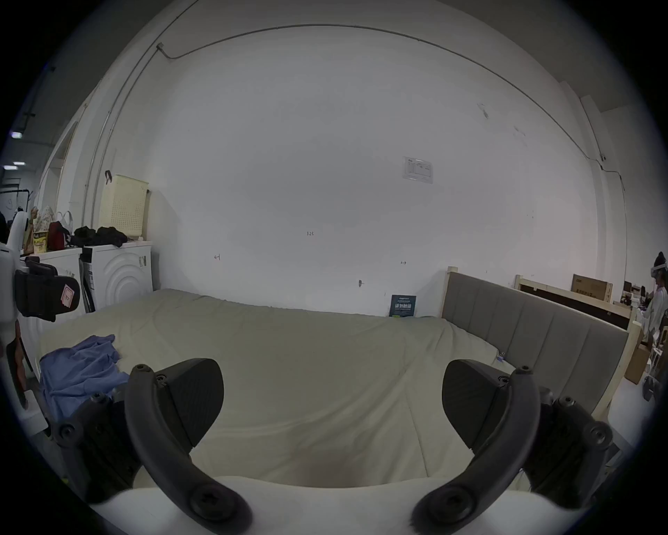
need distance point [196, 278] to point [411, 143]
Options: 71 inches | 43 inches
-> 71 inches
need distance point [191, 282] to point [258, 176]
Options: 36 inches | 17 inches | 74 inches | 8 inches
-> 36 inches
need distance point [240, 199] to point [364, 393]
Options: 17 inches | 35 inches | 50 inches | 24 inches
-> 50 inches
